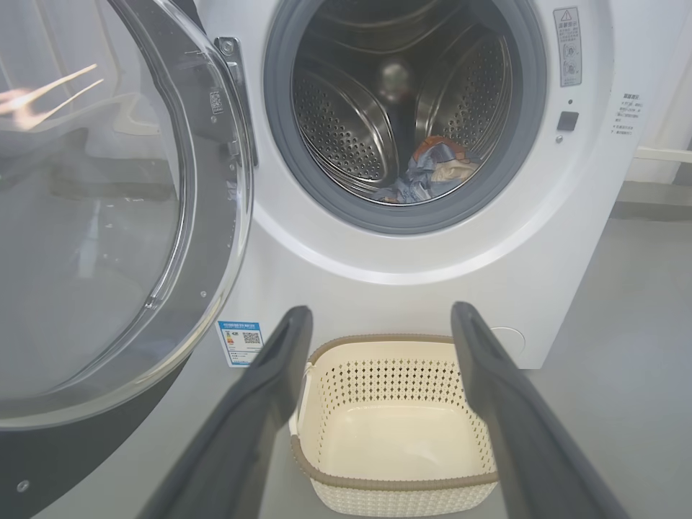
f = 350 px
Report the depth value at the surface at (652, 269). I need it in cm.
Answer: 91.7 centimeters.
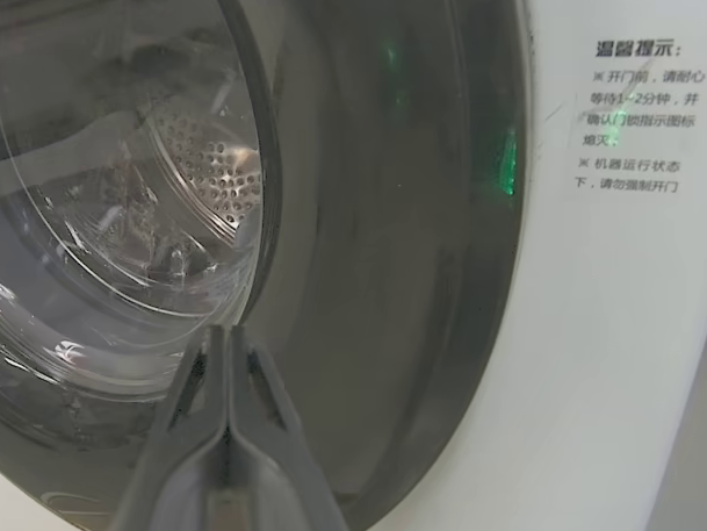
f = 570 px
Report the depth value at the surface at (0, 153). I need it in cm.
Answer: 35.6 centimeters.
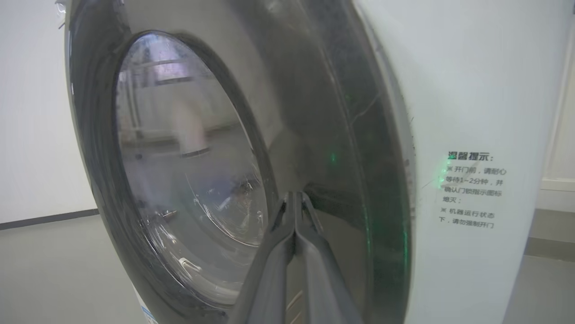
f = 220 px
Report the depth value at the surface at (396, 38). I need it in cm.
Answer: 11.1 centimeters.
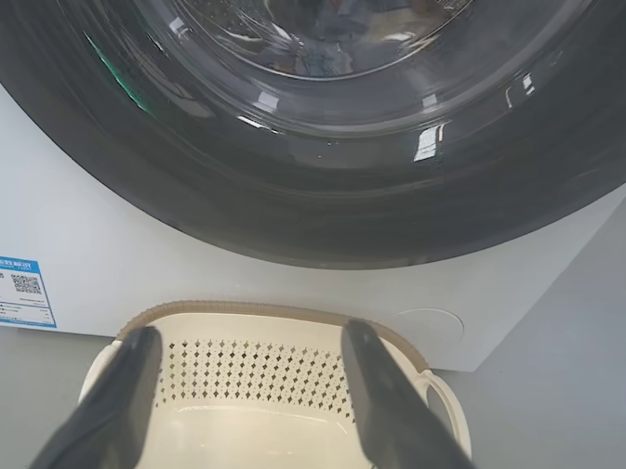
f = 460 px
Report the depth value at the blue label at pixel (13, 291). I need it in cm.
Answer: 42.5 centimeters.
